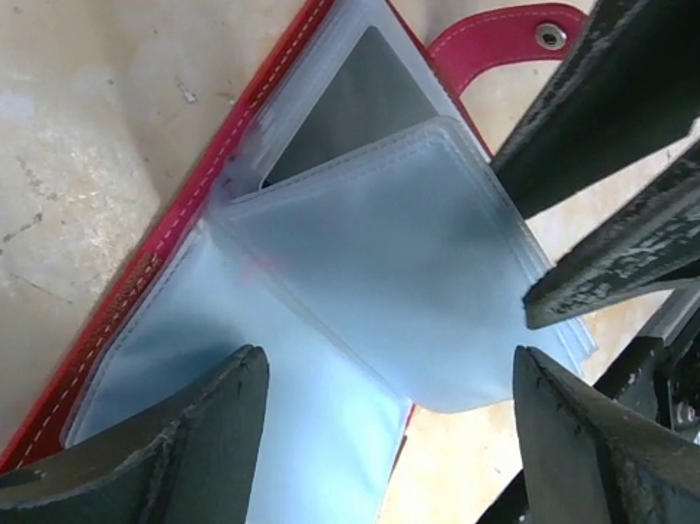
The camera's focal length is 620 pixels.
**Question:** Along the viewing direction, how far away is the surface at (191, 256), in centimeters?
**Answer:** Approx. 14.1cm

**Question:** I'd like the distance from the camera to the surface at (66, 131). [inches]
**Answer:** Approx. 5.0in

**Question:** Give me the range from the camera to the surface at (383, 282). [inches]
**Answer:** Approx. 5.8in

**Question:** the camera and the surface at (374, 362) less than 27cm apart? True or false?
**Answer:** True

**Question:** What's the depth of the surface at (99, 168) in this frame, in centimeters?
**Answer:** Approx. 13.2cm

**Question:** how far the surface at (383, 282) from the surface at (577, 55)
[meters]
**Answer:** Approx. 0.064m

